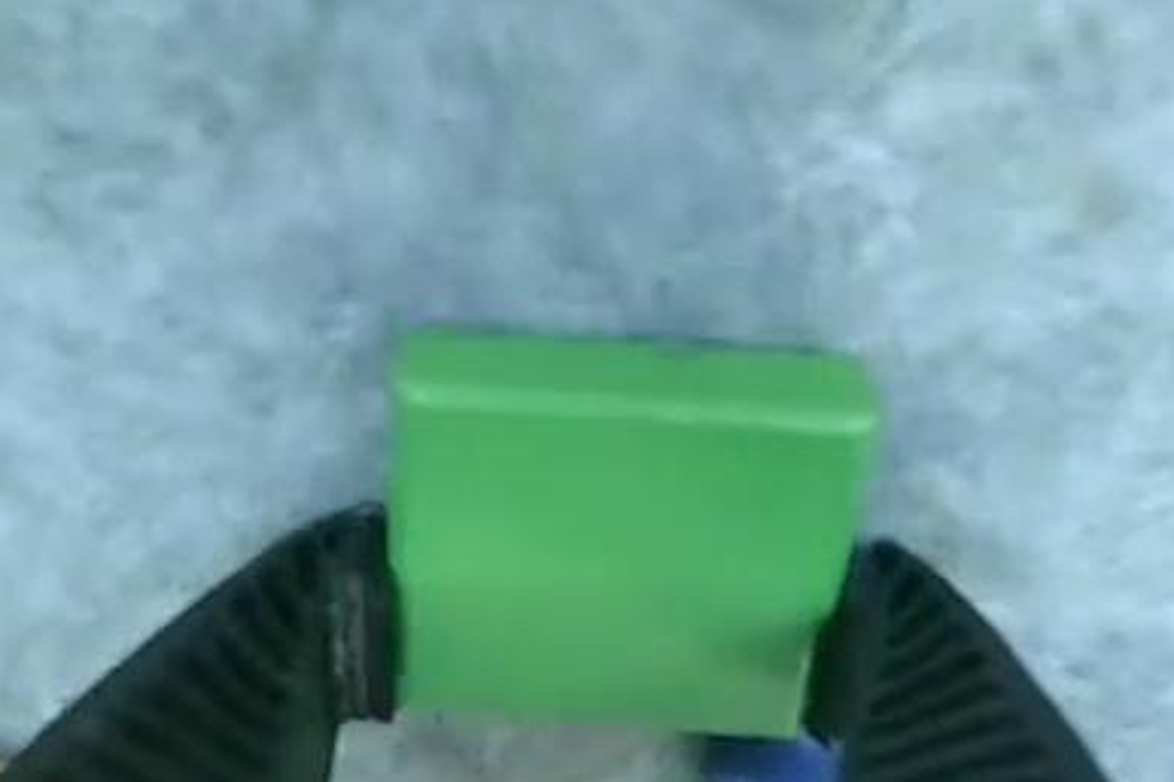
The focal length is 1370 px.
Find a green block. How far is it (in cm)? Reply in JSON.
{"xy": [628, 524], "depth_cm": 9.8}
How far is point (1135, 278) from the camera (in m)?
0.097
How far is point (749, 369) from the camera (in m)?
0.096
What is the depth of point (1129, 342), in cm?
10.1
